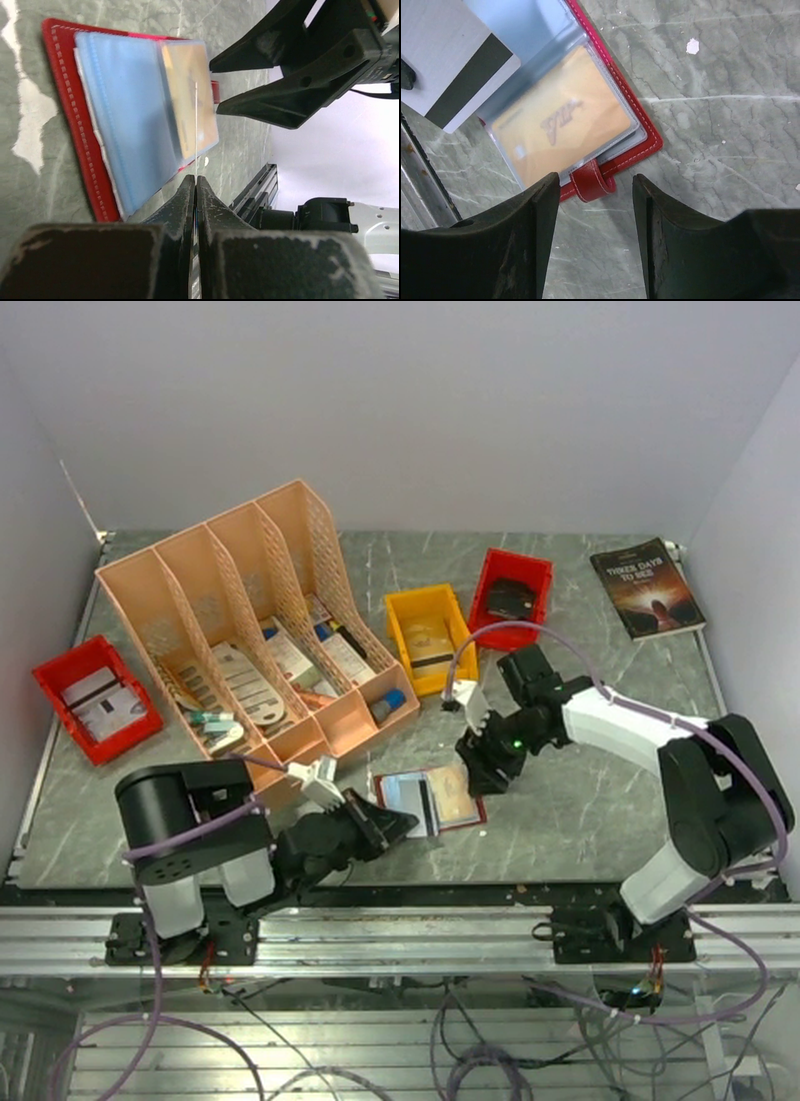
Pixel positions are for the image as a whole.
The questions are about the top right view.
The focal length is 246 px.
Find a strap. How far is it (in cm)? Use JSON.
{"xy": [588, 177], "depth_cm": 14.7}
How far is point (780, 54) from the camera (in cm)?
11.9
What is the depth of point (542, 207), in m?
0.106
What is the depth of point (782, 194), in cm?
13.8
